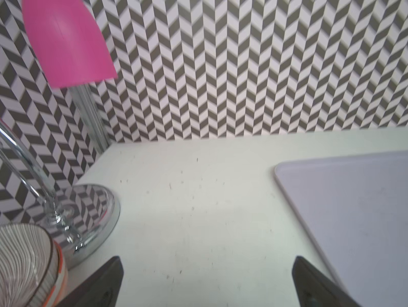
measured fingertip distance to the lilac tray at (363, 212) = 28.3 cm.
